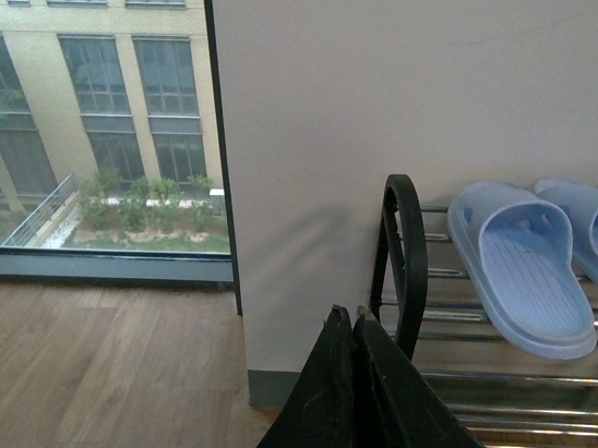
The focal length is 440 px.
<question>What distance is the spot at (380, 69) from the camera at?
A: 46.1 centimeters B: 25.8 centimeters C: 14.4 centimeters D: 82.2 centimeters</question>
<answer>A</answer>
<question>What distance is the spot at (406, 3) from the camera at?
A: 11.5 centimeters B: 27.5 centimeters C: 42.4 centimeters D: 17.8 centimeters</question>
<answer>C</answer>
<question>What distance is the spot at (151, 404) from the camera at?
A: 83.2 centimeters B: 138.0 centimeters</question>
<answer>A</answer>
